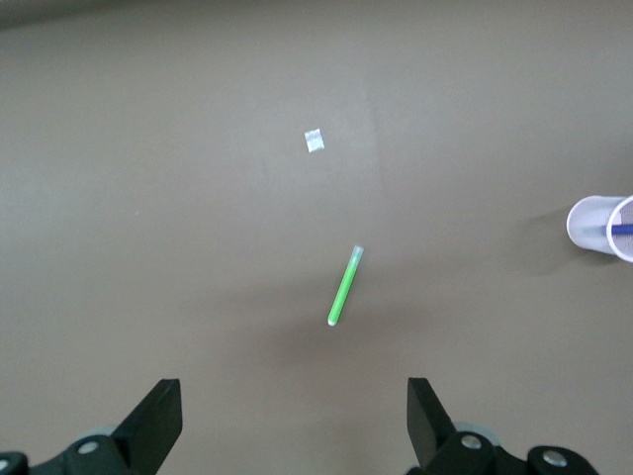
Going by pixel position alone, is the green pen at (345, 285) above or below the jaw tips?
Above.
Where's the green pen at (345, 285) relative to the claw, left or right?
Right.
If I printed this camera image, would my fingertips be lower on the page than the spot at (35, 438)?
No.
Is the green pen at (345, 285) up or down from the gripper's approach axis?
Down.
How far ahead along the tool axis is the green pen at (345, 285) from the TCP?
43.2cm.
